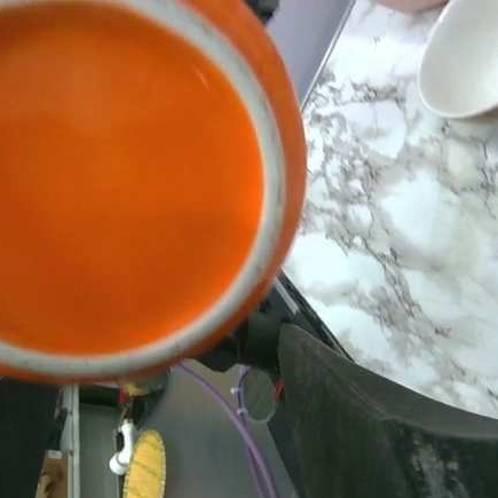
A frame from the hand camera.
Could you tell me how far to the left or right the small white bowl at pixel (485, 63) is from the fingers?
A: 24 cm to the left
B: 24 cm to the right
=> B
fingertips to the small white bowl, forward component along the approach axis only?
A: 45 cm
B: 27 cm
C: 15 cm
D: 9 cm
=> B
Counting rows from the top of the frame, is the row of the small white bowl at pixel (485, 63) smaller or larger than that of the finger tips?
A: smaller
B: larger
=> A
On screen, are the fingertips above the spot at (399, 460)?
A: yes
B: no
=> A
